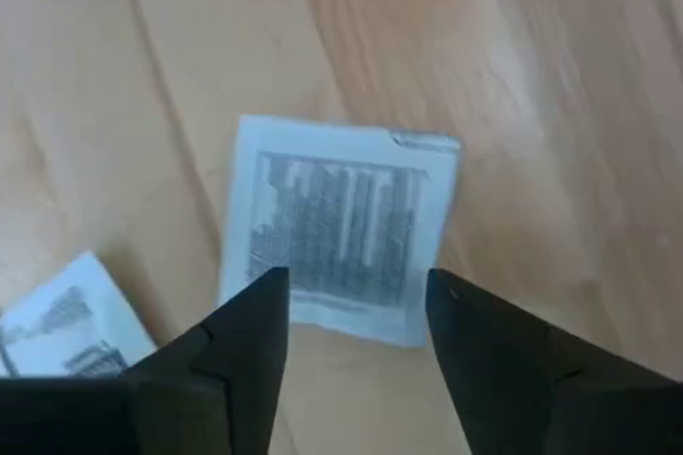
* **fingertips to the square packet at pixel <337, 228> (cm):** 1.7
